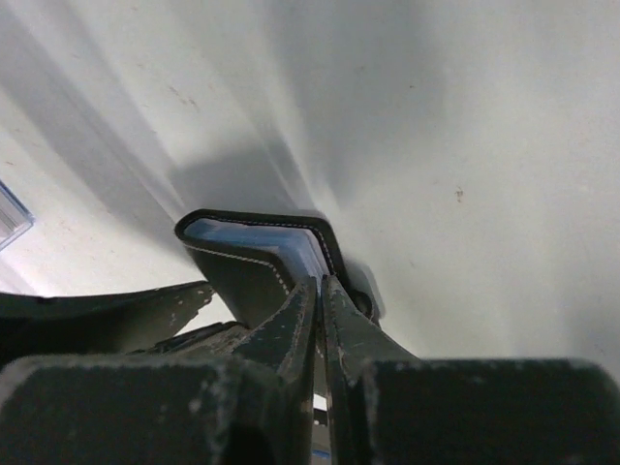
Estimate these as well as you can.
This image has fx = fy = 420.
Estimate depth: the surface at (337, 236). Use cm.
16.5

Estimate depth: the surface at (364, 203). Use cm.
14.6

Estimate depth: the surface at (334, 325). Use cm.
9.6

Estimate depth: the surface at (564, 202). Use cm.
11.0

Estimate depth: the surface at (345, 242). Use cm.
16.5

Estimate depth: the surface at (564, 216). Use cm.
11.2

